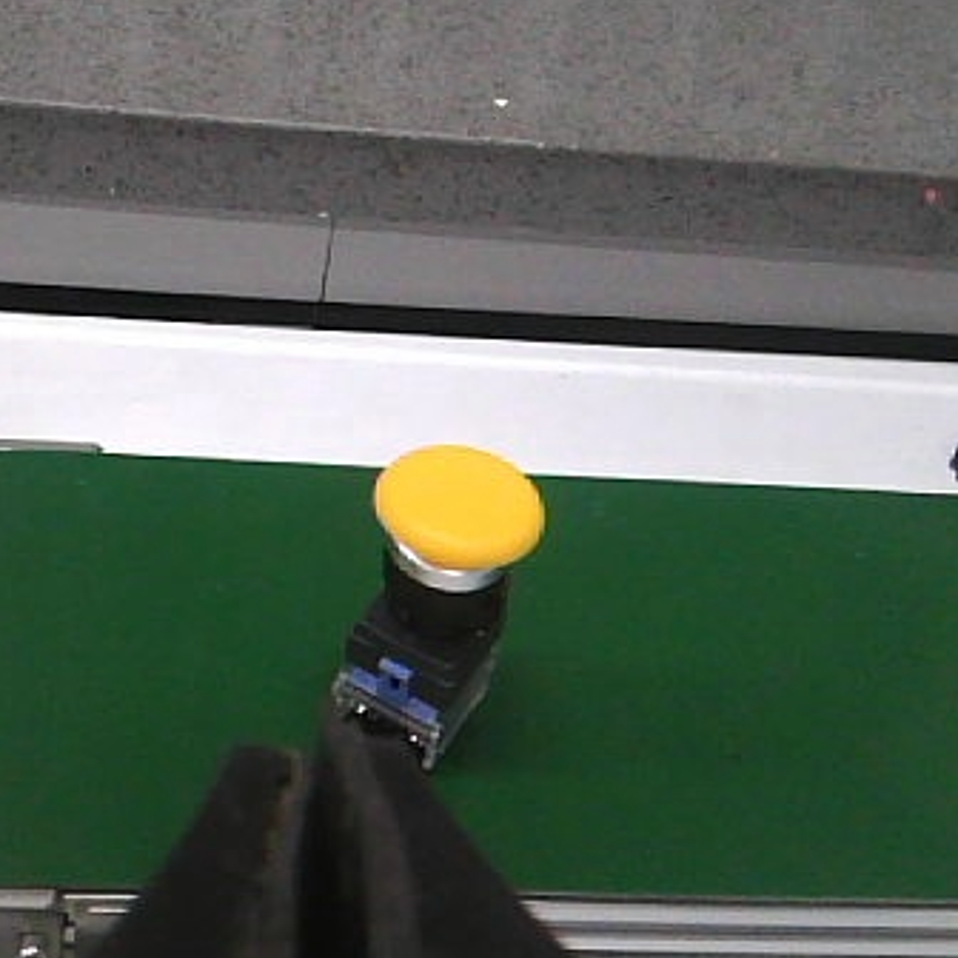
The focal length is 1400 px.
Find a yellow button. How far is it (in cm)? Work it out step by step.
Position in the image: (457, 506)
Edges: (377, 507), (543, 507)
Apparent size = 543 - 377 = 166 px
Real size: about 3.7 cm
Depth = focal length * real size / apparent size = 1400 * 3.7 / 166 = 31.2 cm
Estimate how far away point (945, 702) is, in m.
0.387
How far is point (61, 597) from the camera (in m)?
0.382
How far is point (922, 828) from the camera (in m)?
0.354
